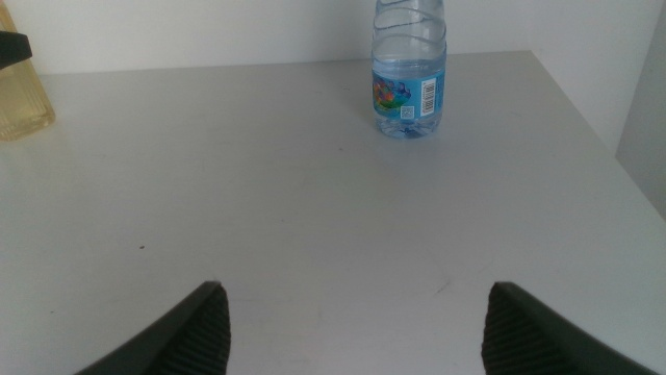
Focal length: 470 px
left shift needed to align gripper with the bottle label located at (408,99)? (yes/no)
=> No
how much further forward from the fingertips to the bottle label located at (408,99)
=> The forward distance from the fingertips along the approach axis to the bottle label located at (408,99) is 13.0 inches.
